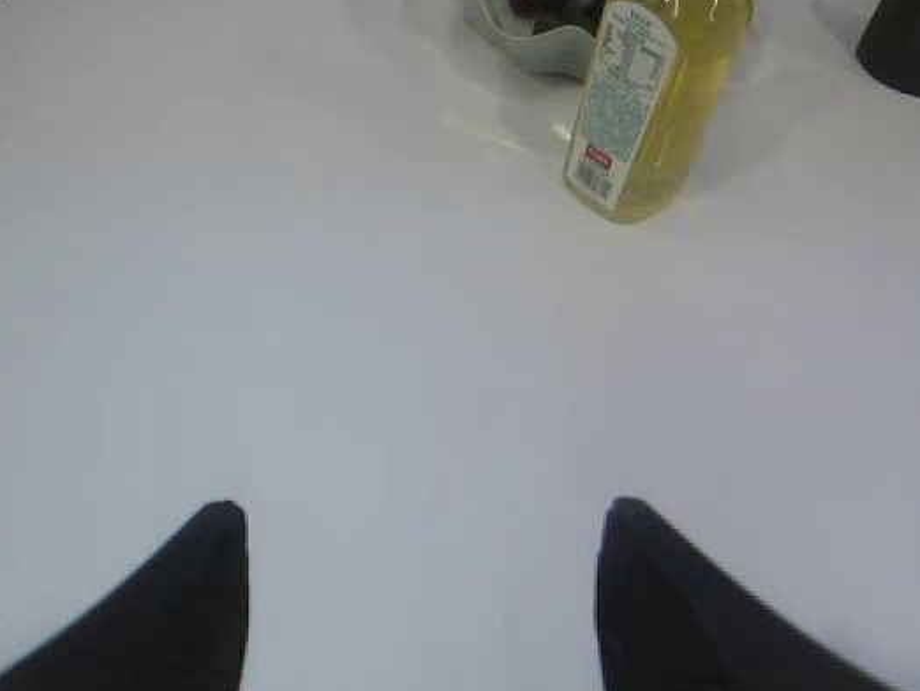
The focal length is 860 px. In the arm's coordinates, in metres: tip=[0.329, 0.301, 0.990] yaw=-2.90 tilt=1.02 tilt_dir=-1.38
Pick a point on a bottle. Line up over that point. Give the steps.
Bottle: pixel (654, 81)
Spot straight below the gripper: below the picture
Error right in the picture ≈ 0.121 m
Error up in the picture ≈ 0.290 m
Picture right, in the arm's axes = (cos(yaw), sin(yaw)) = (cos(-2.90), sin(-2.90)) = (-0.971, -0.239)
Picture up, in the arm's axes = (-sin(yaw), cos(yaw)) = (0.239, -0.971)
Move = error right × picture right + error up × picture up = 0.121 × (-0.971, -0.239) + 0.290 × (0.239, -0.971) = (-0.048, -0.311) m
New position = tip + move = (0.329, 0.301) + (-0.048, -0.311) = (0.281, -0.010) m
Length of the move = √((-0.048)² + (-0.311)²) = 0.315 m
Lined up before the move (within 0.02 m)? 0.315 ≥ 0.02, so no
